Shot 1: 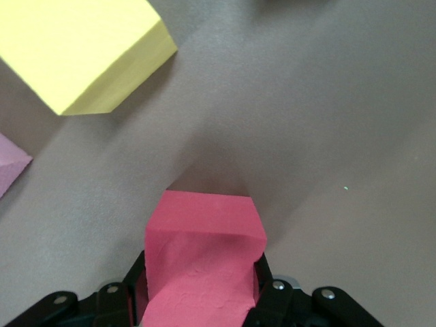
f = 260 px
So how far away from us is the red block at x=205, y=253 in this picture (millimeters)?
130
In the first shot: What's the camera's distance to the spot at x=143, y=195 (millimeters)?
183
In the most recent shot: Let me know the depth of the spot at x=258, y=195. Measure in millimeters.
186
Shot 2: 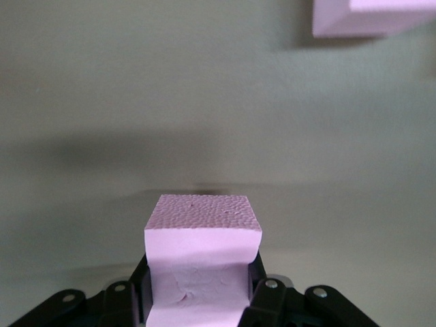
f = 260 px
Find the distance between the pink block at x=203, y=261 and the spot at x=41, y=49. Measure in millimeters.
197
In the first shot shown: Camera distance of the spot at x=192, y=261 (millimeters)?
131
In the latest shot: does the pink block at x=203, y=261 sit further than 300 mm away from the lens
Nope.
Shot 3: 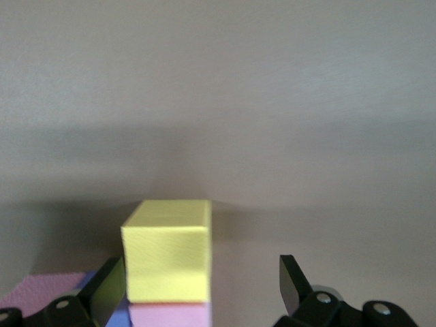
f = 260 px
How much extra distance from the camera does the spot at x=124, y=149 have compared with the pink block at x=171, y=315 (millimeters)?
48
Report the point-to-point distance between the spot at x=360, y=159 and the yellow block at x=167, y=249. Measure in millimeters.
187
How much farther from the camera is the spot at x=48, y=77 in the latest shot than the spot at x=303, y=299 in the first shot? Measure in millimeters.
115
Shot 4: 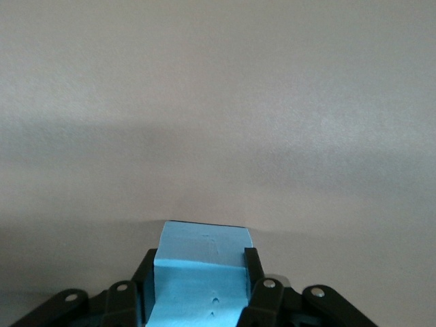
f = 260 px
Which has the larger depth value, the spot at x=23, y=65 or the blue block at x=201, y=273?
spot at x=23, y=65
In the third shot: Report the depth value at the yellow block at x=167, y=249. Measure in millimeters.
180
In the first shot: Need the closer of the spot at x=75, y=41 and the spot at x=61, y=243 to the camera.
spot at x=75, y=41
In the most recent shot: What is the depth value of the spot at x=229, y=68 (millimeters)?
185
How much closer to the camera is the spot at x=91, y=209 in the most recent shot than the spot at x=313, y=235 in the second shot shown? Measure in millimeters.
42
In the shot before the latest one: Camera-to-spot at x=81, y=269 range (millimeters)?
261
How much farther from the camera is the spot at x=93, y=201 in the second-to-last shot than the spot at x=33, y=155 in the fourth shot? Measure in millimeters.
65
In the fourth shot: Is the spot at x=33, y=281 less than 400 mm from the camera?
Yep.
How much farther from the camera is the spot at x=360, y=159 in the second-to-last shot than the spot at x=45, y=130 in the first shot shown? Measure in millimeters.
70
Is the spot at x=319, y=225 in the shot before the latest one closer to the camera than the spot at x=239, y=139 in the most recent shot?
Nope.
